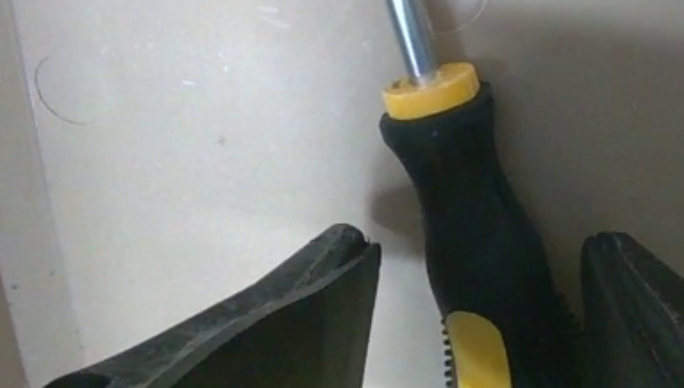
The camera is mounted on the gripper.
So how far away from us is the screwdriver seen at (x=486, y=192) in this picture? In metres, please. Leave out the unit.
0.134
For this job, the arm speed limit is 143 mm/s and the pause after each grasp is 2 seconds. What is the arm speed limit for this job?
The arm speed limit is 143 mm/s.
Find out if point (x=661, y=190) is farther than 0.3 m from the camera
Nope.
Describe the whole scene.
A tool with a black and yellow handle and a metal shaft lies on a pale, lightly marked surface. Two dark gripper fingers reach in from the bottom of the view, one on each side of the handle.
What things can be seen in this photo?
A black and yellow screwdriver, two dark gripper fingers and a pale surface are in view.
